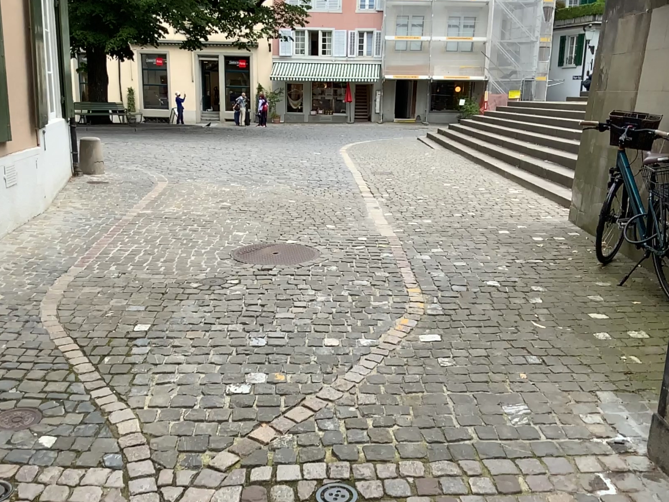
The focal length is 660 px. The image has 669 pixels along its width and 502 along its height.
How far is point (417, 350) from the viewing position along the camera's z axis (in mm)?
3549

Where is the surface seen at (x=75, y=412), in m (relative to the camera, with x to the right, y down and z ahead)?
(-1.11, 0.69, 2.80)

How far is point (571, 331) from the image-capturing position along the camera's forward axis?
378 centimetres

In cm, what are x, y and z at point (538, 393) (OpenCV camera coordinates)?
(92, 65, 302)

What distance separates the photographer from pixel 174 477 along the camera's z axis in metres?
2.40

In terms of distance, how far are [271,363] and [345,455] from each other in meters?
0.93

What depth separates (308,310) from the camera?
163 inches

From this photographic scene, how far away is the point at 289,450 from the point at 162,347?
1.21 metres

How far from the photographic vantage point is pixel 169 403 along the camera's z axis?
2.92 metres

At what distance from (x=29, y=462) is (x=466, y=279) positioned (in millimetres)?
3217

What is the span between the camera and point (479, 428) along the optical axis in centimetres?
273

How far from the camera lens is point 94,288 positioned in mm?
4402

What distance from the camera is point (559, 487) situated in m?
2.33

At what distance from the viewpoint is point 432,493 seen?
2.31 meters

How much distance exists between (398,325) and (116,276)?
207 centimetres

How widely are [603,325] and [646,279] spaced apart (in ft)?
3.77

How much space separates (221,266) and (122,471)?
2.62 m

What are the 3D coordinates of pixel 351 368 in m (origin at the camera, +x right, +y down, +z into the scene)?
(0.09, 0.59, 3.32)

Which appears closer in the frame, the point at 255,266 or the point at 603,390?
the point at 603,390
